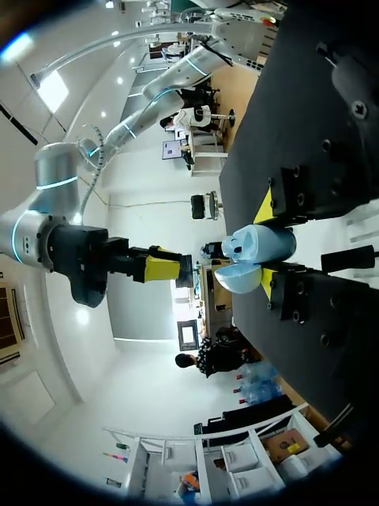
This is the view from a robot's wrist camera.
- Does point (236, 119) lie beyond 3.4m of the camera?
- Nope.
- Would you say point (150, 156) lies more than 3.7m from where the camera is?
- Nope.
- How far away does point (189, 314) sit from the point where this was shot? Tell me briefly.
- The camera is 2.85m from point (189, 314).
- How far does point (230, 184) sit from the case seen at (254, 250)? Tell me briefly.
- Roughly 0.54m in a straight line.
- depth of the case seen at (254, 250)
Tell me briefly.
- Its depth is about 0.10m.
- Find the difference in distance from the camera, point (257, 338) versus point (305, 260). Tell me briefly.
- By about 0.19m.
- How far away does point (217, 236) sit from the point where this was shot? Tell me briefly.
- Around 2.94m.
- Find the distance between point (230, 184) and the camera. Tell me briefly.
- About 0.58m.
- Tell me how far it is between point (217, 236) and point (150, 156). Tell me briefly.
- About 2.00m apart.
